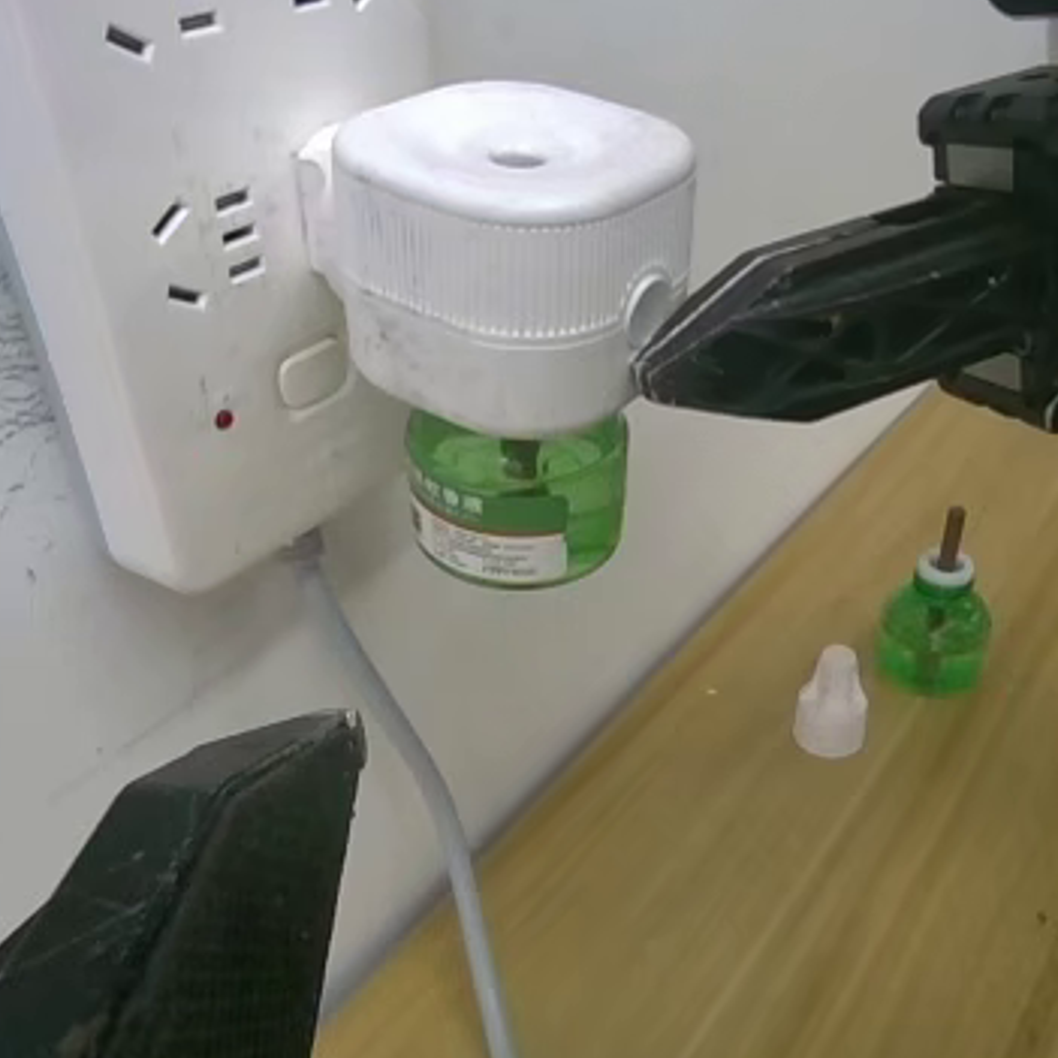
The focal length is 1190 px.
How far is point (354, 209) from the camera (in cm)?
18.8
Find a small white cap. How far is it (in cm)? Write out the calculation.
Location: (827, 700)
Endpoints: (830, 646), (830, 758)
Apparent size = 758 - 646 = 112 px
Actual size ≈ 4.2 cm
Depth = focal length * actual size / apparent size = 1190 * 4.2 / 112 = 44.6 cm
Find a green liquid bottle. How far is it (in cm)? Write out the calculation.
Location: (516, 489)
Endpoints: (413, 499), (624, 502)
Apparent size = sqrt((624 - 413)^2 + (502 - 499)^2) = 211 px
Actual size ≈ 3.9 cm
Depth = focal length * actual size / apparent size = 1190 * 3.9 / 211 = 22.0 cm
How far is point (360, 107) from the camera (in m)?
0.211
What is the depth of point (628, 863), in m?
0.399
